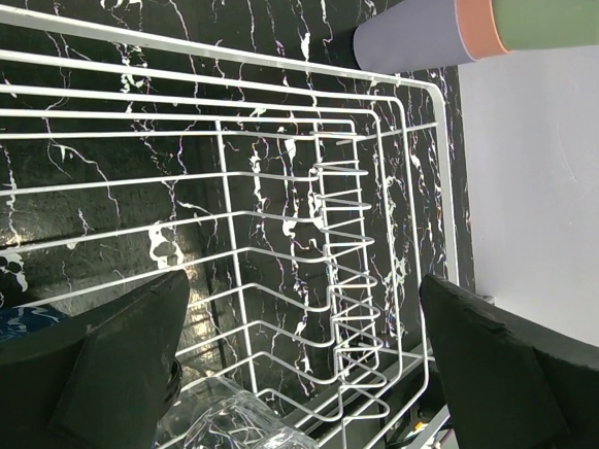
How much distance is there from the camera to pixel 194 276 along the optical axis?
0.313 m

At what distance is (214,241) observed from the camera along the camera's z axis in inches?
12.84

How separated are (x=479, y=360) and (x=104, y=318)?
90mm

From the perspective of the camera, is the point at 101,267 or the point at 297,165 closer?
the point at 101,267

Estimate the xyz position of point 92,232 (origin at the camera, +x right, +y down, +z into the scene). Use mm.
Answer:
(-133, 5, 261)

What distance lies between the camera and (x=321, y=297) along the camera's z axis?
0.416 meters

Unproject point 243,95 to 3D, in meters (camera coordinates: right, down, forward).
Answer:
(-0.048, -0.112, 0.350)

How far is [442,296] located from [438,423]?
30.2cm

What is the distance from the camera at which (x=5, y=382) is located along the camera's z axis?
0.060 meters

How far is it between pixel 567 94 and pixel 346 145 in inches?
17.47

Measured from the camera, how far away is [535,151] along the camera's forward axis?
683 millimetres

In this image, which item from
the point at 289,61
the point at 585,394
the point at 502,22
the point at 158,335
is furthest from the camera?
the point at 502,22

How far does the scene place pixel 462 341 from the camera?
4.23 inches

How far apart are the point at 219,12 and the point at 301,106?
0.368 feet

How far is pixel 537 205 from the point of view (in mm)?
694

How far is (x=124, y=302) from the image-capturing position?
4.16 inches

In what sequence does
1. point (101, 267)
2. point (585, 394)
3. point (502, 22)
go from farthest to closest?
point (502, 22)
point (101, 267)
point (585, 394)

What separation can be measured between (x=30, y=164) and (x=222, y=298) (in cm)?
16.3

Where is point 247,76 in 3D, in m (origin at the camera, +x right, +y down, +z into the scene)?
(-0.045, -0.129, 0.353)

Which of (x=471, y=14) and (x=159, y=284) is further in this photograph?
(x=471, y=14)

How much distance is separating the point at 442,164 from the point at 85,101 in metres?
0.296

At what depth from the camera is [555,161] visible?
0.665 m
